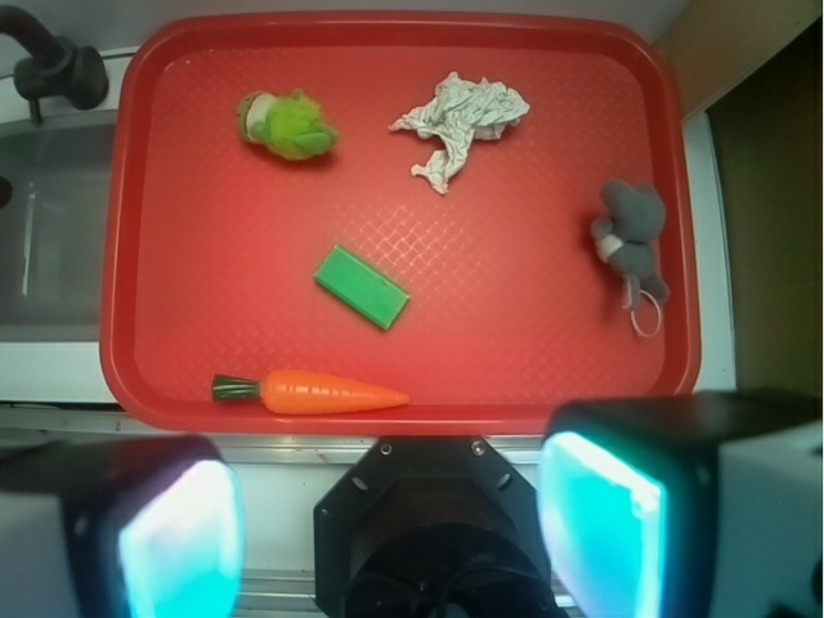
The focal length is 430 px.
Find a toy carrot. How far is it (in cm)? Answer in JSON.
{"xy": [316, 392], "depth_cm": 27.6}
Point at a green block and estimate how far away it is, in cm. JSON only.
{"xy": [363, 286], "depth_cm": 28.4}
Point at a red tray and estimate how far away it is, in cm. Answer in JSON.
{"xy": [140, 193], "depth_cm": 30.0}
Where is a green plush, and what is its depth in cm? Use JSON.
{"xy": [289, 125], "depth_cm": 27.1}
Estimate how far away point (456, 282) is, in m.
0.297
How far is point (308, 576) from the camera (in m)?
0.281
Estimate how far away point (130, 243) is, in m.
0.293
